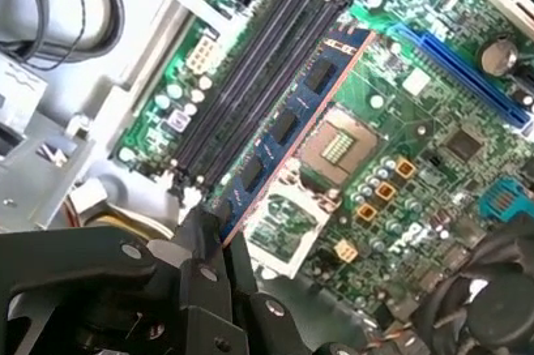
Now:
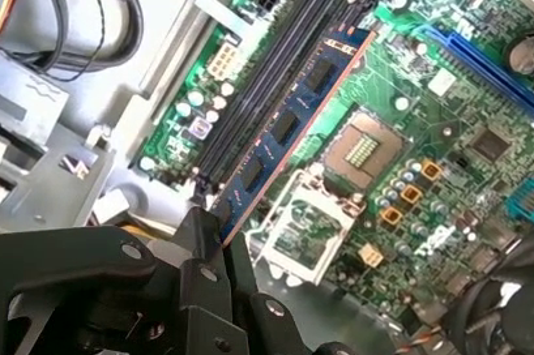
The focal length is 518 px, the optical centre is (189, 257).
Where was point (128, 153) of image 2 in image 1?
[108, 144]
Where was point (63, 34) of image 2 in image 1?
[43, 24]
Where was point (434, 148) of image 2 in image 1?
[408, 146]
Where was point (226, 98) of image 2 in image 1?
[204, 91]
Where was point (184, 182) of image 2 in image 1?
[162, 173]
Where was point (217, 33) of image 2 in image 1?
[196, 27]
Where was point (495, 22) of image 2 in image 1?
[468, 24]
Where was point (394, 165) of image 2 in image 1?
[370, 162]
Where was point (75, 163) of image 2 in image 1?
[53, 152]
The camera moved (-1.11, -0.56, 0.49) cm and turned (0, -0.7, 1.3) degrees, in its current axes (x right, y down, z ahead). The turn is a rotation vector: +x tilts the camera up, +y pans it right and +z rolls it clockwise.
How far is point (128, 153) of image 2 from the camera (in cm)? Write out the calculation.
Match in image 1: (108, 144)
Lens distortion: small
Without the rotation = (108, 144) rotated by (0, 0.7, -1.3) degrees = (112, 146)
Parallax in x = 112 - 128 = -16 px
Pixels from centre = 112 - 189 = -77 px
Depth = (focal length · move right - pixels from centre · move ahead) / parallax = (518 · (-1.11) - (-77) · 0.49) / (-16) = (-574.98 - (-37.73)) / (-16) = -537.25 / (-16) = 33.6 cm
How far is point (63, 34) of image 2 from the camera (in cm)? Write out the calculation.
Match in image 1: (43, 24)
Lens distortion: small
Without the rotation = (43, 24) rotated by (0, 0.7, -1.3) degrees = (45, 28)
Parallax in x = 45 - 63 = -18 px
Pixels from centre = 45 - 189 = -144 px
Depth = (focal length · move right - pixels from centre · move ahead) / parallax = (518 · (-1.11) - (-144) · 0.49) / (-18) = (-574.98 - (-70.56)) / (-18) = -504.42 / (-18) = 28.0 cm
